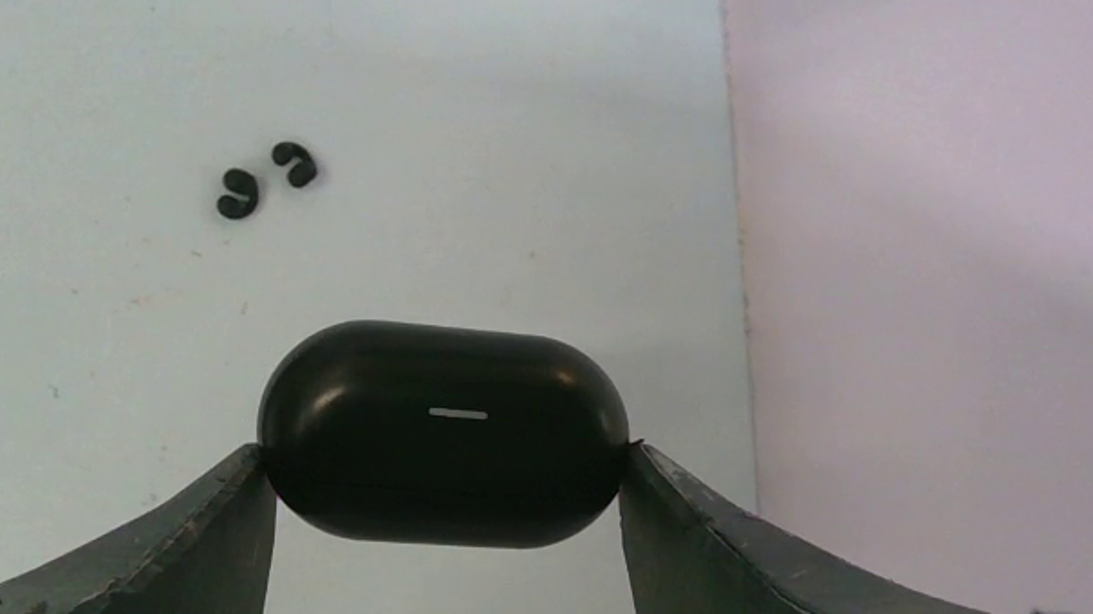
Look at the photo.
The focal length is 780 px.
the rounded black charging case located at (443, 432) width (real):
3.8 centimeters
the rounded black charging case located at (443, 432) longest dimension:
6.4 centimeters
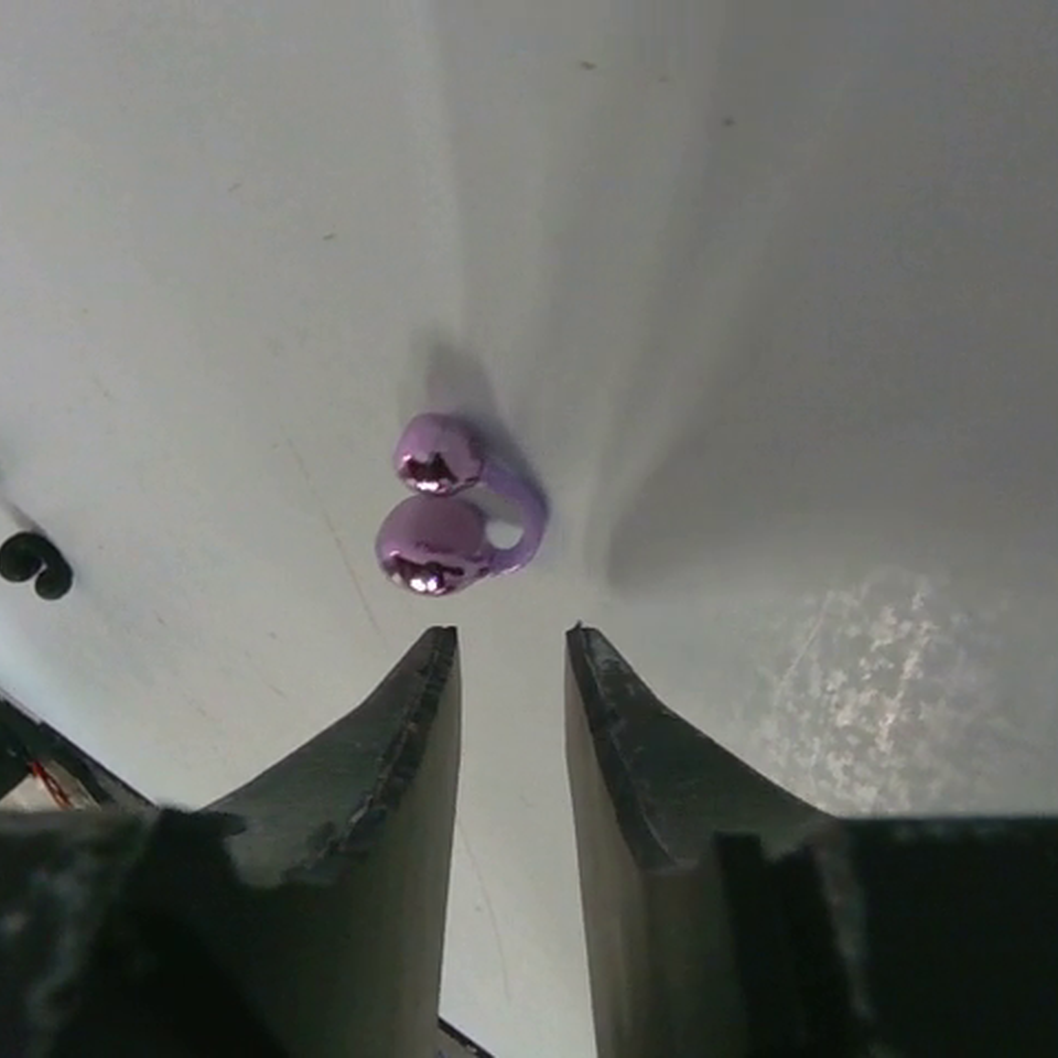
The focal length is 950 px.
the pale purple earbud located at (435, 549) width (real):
2.2 centimeters
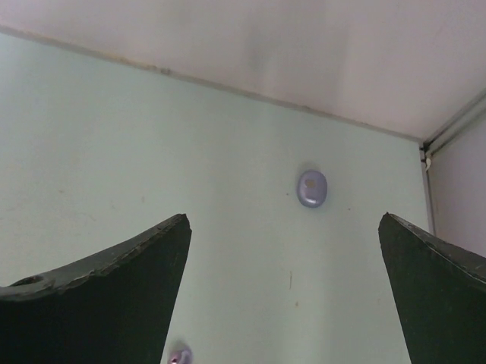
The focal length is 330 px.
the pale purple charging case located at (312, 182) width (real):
4.9 centimeters
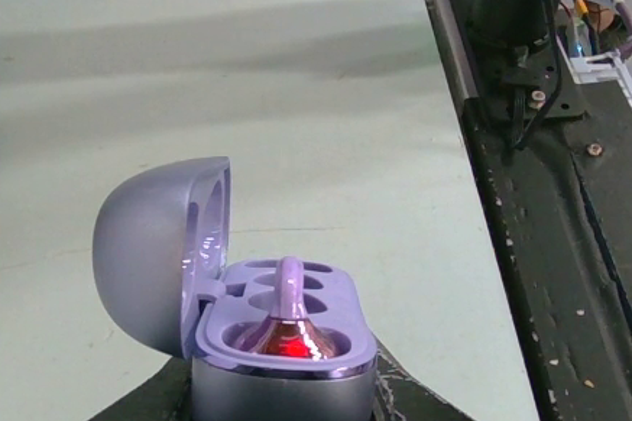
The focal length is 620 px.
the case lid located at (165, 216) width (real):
2.3 centimeters
